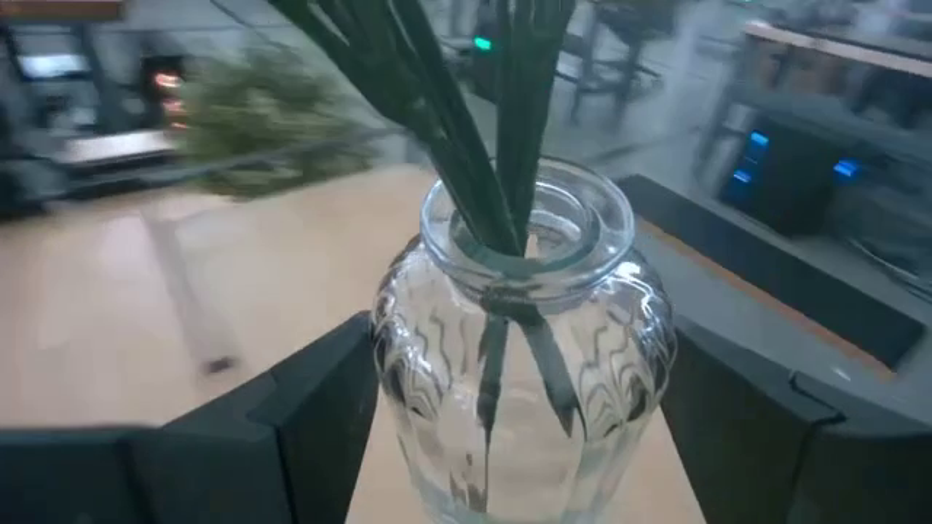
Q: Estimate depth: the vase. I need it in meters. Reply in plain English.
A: The camera is separated from the vase by 0.083 metres.
